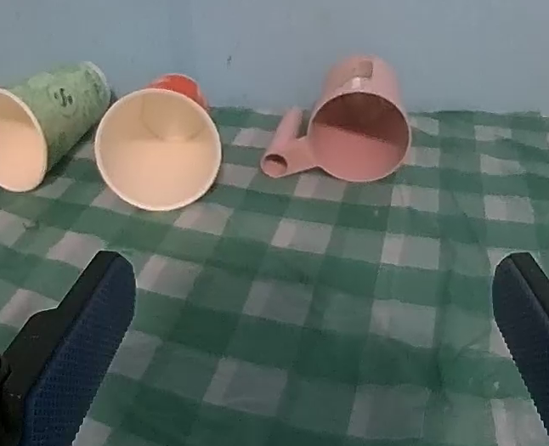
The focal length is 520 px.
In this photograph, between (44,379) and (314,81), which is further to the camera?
(314,81)

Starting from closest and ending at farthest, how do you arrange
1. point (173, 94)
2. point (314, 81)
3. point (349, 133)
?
point (173, 94)
point (349, 133)
point (314, 81)

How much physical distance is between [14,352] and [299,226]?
0.275 metres

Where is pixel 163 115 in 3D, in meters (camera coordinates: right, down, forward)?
(-0.079, -0.074, 0.361)

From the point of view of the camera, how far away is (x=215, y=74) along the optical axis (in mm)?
488

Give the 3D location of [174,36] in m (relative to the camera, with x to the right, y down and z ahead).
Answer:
(-0.097, -0.174, 0.471)

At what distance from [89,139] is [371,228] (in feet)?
0.890

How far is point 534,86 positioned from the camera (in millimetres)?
440

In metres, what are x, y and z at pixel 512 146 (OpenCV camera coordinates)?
(0.202, -0.060, 0.412)

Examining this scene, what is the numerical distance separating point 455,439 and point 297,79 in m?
0.358

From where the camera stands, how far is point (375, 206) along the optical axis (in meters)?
0.361

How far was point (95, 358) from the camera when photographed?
9.7 cm

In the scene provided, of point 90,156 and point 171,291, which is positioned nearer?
point 171,291

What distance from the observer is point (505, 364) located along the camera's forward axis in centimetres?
24.3

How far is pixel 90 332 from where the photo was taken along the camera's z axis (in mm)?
95

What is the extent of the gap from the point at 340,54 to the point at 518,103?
179 millimetres

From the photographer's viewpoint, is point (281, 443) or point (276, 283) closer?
point (281, 443)

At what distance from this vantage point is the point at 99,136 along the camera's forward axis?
34.3 centimetres

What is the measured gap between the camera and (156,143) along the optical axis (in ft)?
1.258

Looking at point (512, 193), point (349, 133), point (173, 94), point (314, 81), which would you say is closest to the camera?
point (173, 94)

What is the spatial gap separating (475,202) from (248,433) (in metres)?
0.228

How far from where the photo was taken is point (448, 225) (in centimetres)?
33.7
